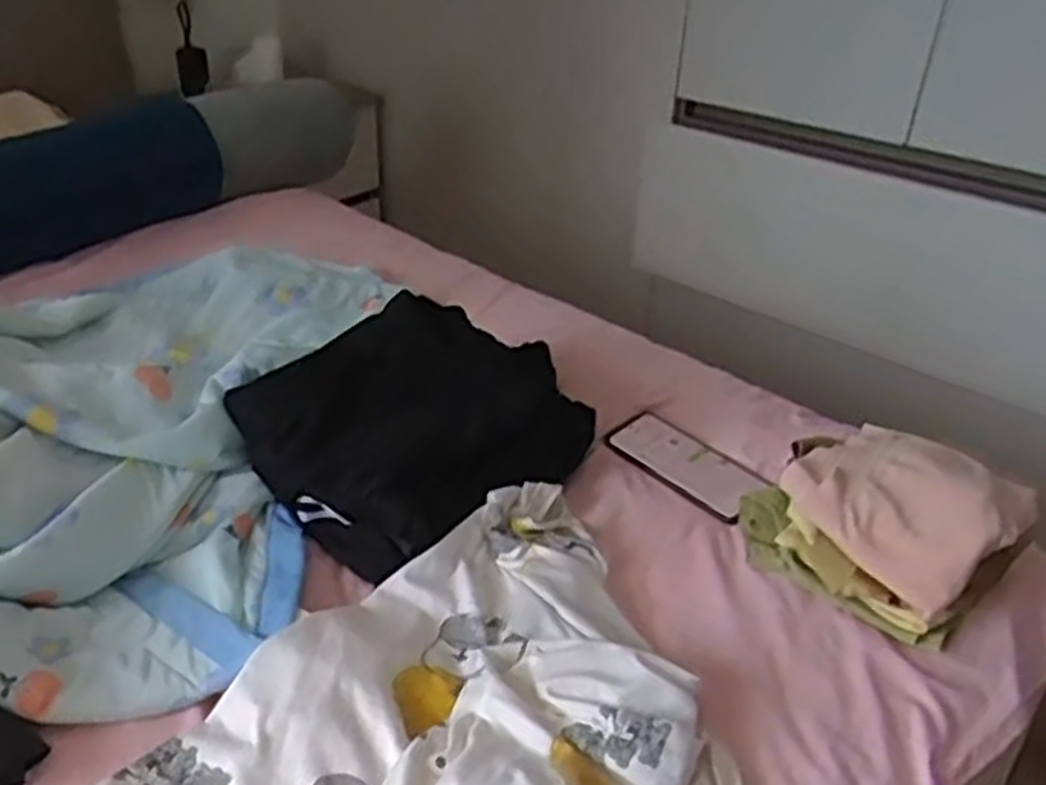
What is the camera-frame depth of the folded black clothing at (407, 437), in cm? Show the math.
Opposite edges: (278, 502), (548, 346)
Physical size across the line of sight ~ 30.5 cm
Size in pixels = sqrt((548 - 278)**2 + (502 - 346)**2) = 312 px
Focal length ~ 930 px
Depth = focal length * physical size / size in pixels = 930 * 30.5 / 312 = 90.9 cm
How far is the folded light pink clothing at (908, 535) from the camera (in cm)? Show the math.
Opposite edges: (795, 441), (968, 585)
Physical size across the line of sight ~ 19.1 cm
Size in pixels = sqrt((968 - 795)**2 + (585 - 441)**2) = 225 px
Depth = focal length * physical size / size in pixels = 930 * 19.1 / 225 = 78.9 cm
